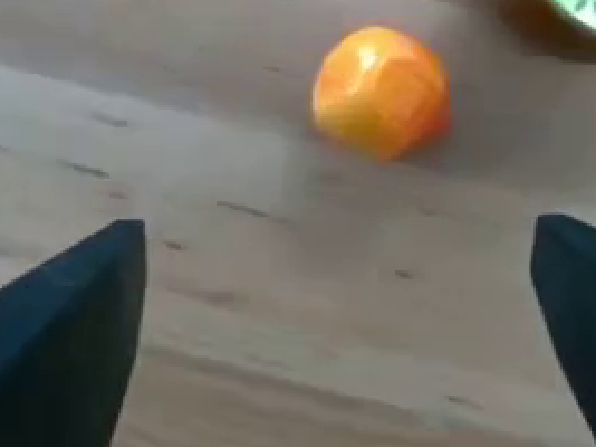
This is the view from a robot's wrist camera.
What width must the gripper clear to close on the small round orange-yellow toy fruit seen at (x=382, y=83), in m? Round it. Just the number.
0.03
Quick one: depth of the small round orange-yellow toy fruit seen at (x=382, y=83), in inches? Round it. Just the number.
6
